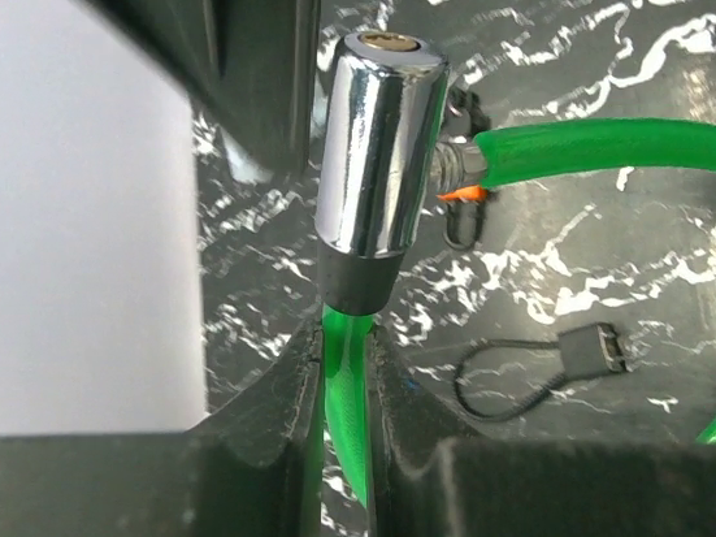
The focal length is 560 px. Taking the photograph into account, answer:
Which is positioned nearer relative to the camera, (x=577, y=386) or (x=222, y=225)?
(x=577, y=386)

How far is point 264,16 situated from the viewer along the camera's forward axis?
12.8 cm

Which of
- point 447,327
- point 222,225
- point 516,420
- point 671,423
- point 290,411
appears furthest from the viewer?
point 222,225

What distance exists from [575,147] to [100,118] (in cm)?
74.1

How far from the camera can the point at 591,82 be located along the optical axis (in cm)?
38.9

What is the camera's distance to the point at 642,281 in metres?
0.361

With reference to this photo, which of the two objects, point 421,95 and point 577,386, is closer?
point 421,95

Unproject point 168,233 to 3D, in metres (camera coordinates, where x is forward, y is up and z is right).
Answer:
(0.779, 0.049, -0.264)

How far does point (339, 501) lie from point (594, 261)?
342 mm

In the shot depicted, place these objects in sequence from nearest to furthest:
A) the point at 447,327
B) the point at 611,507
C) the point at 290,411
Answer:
the point at 611,507
the point at 290,411
the point at 447,327

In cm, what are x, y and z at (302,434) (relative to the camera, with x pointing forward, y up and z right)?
(7.7, -2.3, -0.8)

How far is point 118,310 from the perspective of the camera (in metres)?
0.714

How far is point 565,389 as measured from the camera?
1.293 feet

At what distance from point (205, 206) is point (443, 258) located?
412 millimetres

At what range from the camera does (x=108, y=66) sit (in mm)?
753

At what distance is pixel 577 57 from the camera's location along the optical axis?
0.397 metres

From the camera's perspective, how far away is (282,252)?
63.7cm

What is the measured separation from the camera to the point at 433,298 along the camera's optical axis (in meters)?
0.481

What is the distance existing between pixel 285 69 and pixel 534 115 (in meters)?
0.325

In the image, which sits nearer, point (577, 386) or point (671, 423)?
point (671, 423)

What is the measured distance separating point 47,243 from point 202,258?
0.190 meters

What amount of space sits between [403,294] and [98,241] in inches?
16.87

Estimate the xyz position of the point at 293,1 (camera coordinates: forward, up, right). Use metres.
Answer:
(0.126, 0.060, -0.015)
